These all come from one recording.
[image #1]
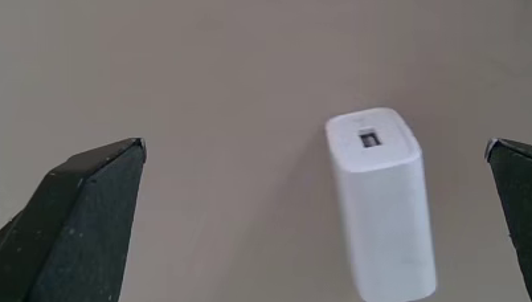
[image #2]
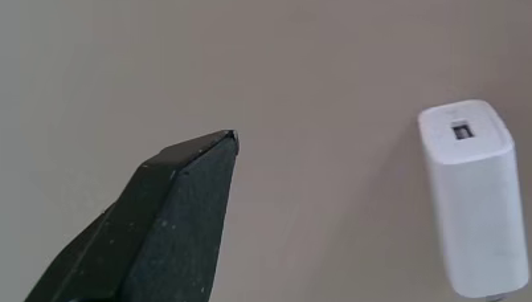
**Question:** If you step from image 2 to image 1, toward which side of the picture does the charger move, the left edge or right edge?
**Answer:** left edge

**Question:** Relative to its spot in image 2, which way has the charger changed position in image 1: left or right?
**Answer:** left

